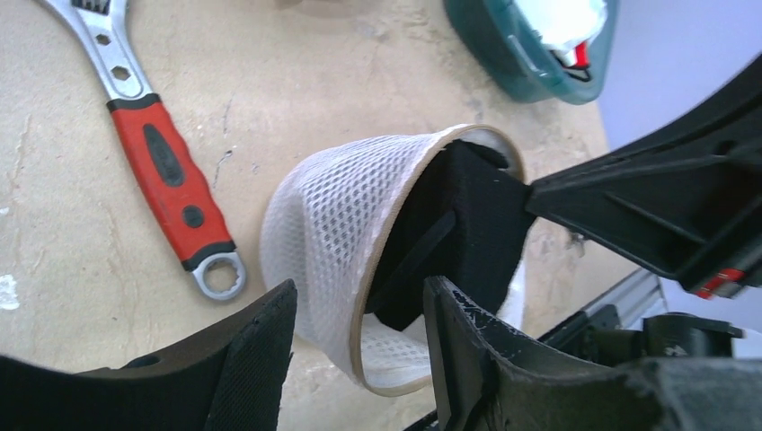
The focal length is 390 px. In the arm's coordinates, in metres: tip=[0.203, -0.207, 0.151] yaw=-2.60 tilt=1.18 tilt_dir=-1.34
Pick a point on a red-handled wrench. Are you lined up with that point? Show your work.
Red-handled wrench: at (167, 174)
Where the gripper would land, going straight down: (356, 285)
Error right in the image ≈ -0.060 m
Error up in the image ≈ 0.070 m
Image right, in the arm's axes = (cos(yaw), sin(yaw)) = (cos(-2.60), sin(-2.60)) = (-0.857, -0.516)
Image up, in the arm's axes = (-sin(yaw), cos(yaw)) = (0.516, -0.857)
Move = error right × image right + error up × image up = -0.060 × (-0.857, -0.516) + 0.070 × (0.516, -0.857) = (0.088, -0.029) m
Target = tip + move = (0.203, -0.207) + (0.088, -0.029) = (0.291, -0.236) m
Length of the move = √(0.088² + (-0.029)²) = 0.093 m
Lined up (within 0.02 m)? 0.093 ≥ 0.02, so no
